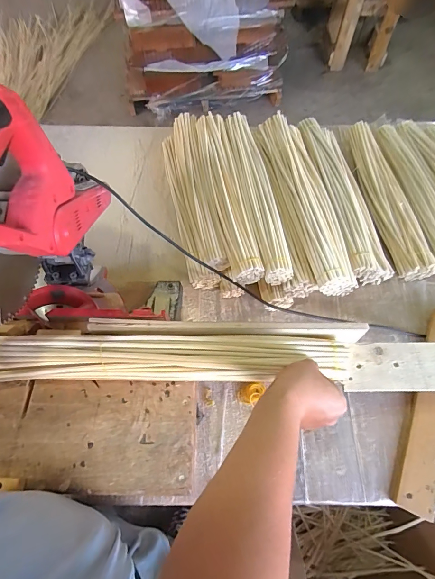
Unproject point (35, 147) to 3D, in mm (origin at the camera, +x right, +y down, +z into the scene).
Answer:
(-197, -153, 362)

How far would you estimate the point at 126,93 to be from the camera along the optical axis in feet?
7.207

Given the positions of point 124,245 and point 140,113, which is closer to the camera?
point 124,245

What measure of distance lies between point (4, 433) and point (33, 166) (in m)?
0.388

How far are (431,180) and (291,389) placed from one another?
0.768 metres

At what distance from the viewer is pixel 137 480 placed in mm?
471

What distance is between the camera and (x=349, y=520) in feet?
3.382

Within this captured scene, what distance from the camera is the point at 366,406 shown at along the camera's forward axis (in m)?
0.636

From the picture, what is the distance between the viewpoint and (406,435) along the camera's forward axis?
0.611m

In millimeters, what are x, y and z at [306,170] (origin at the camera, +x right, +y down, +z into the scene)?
(208, -279, 798)

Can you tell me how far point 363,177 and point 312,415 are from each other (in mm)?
667

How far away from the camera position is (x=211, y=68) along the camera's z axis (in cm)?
202.7

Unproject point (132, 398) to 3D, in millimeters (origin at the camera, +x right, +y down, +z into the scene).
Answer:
(-134, 170, 524)

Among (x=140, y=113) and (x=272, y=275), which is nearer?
(x=272, y=275)

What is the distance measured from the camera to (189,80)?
6.814 feet

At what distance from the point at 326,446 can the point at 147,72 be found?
226.5 cm

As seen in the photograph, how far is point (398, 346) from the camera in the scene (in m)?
0.555

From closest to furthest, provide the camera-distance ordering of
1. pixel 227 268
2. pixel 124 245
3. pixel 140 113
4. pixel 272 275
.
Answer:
1. pixel 272 275
2. pixel 227 268
3. pixel 124 245
4. pixel 140 113

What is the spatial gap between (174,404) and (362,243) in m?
0.506

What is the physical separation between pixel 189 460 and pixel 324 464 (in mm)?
255

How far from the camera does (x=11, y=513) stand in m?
0.310

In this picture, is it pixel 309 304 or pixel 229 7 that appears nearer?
pixel 309 304

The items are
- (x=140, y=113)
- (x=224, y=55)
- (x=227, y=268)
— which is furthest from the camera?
(x=140, y=113)
